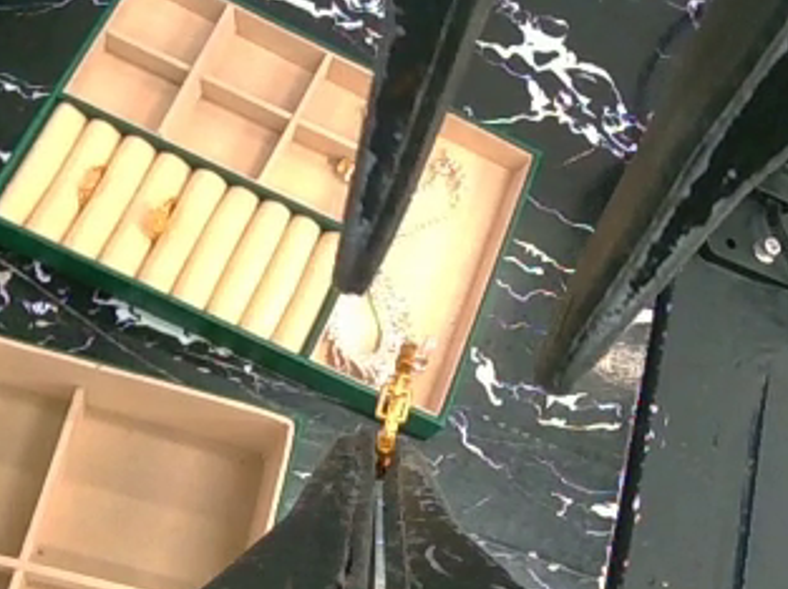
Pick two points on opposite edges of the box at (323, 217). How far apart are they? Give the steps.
Real span ≈ 21.4 cm
Edge pixels: (53, 93), (487, 293)
Span in the image = sqrt((487 - 53)^2 + (293 - 93)^2) = 478 px
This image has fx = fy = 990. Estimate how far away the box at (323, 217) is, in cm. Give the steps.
Depth = focal length * real span / span in the image = 990 * 21.4 / 478 = 44.3 cm
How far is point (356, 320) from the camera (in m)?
0.45
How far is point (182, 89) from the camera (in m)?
0.45
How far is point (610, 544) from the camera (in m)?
0.46
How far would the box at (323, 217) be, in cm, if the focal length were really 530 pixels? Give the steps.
Depth = focal length * real span / span in the image = 530 * 21.4 / 478 = 23.7 cm
